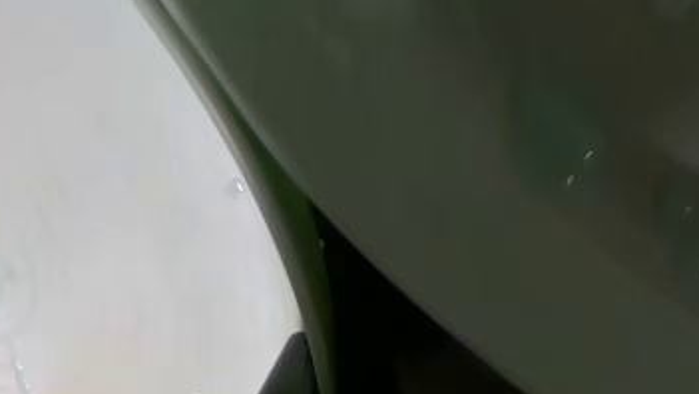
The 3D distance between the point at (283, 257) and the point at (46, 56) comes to 40 mm.
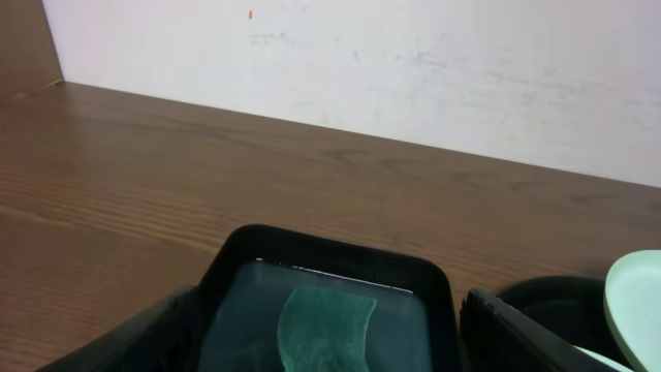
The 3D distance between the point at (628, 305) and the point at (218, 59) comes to 610 mm.
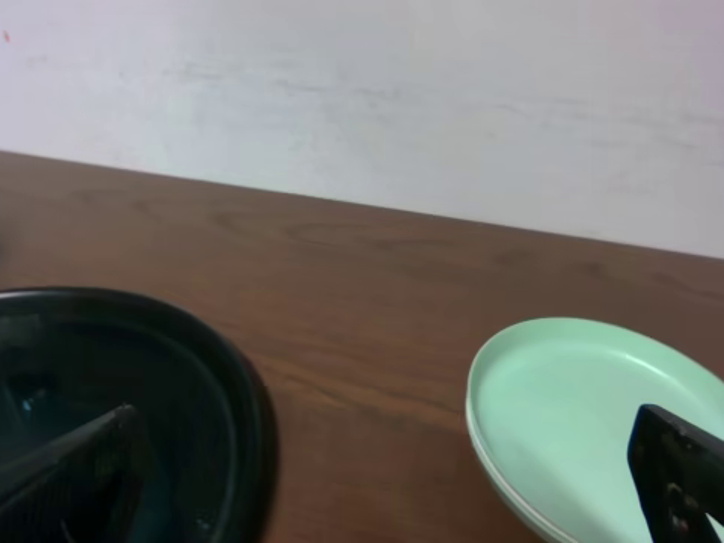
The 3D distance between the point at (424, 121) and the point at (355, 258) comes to 186 mm.
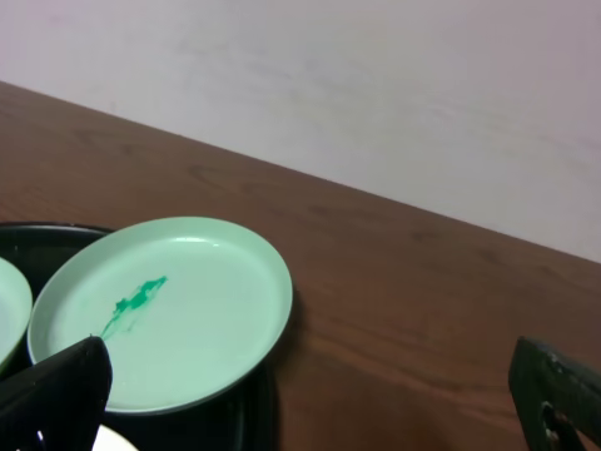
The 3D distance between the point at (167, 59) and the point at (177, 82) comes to 35 mm.
